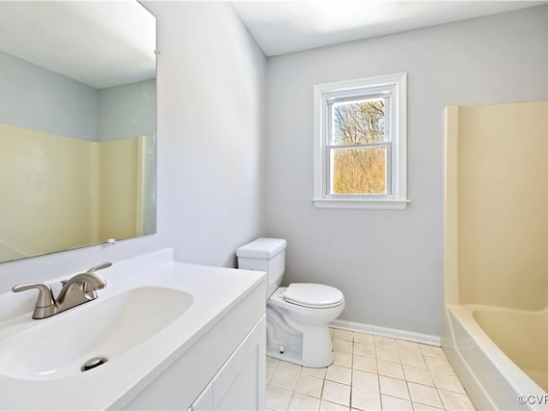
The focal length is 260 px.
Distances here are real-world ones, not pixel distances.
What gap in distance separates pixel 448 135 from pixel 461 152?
0.16m

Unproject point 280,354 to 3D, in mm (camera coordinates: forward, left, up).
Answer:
(1819, -41, -1031)

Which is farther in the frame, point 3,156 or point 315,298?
point 315,298

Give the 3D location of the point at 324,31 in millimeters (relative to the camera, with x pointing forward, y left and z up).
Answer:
(2022, -385, 1332)

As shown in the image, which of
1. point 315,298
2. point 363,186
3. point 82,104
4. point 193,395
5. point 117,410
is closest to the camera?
point 117,410

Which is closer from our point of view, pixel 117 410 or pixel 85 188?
pixel 117 410

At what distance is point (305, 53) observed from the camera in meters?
2.28

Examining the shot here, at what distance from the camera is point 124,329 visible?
81 centimetres

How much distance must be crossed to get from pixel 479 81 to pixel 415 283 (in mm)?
1536

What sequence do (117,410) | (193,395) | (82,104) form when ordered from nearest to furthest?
(117,410)
(193,395)
(82,104)

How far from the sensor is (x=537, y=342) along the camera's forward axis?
1668 millimetres

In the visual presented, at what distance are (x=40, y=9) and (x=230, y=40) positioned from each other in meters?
1.19

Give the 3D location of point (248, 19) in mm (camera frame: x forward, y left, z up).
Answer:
(1896, 187, 1340)

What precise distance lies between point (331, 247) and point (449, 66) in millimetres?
1618

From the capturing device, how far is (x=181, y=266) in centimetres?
115

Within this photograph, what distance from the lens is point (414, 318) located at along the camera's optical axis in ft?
6.74

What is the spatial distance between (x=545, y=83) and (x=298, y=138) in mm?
1701

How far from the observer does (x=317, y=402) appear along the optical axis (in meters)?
1.42

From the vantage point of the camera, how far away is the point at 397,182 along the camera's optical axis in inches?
81.6

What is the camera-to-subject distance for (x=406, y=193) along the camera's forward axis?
203 cm

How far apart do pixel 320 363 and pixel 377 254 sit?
917 millimetres

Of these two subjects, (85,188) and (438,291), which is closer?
(85,188)

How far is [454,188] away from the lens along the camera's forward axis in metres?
1.90
